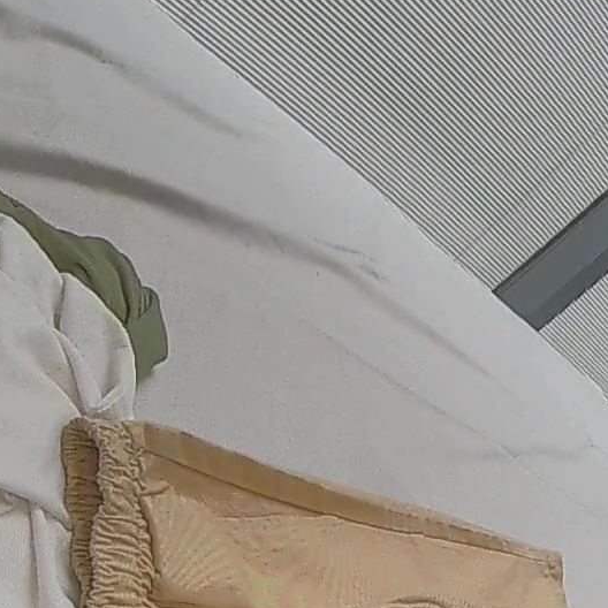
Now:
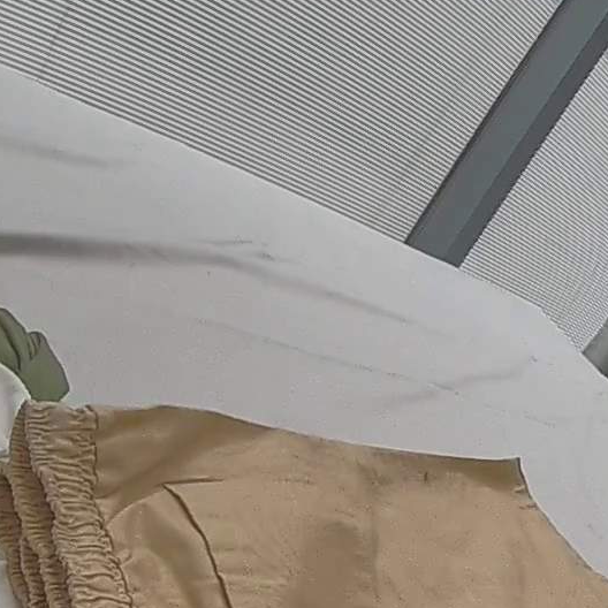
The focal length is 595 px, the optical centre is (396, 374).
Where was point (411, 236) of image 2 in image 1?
[499, 289]
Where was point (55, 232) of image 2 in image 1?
[180, 190]
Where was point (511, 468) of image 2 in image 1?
[551, 560]
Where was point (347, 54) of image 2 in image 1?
[488, 98]
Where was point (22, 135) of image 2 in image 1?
[165, 84]
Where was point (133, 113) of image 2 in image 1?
[268, 94]
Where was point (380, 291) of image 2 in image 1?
[464, 339]
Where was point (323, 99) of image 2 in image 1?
[452, 134]
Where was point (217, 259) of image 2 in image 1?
[324, 263]
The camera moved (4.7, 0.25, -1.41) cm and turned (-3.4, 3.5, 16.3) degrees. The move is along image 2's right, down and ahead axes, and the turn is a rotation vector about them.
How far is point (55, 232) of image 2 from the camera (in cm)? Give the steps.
Same point in image 1: (180, 190)
Lens distortion: too large to triangulate
Estimated depth ≈ 48.2 cm
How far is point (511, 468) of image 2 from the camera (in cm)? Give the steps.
Same point in image 1: (551, 560)
Lens distortion: too large to triangulate
Estimated depth ≈ 58.8 cm
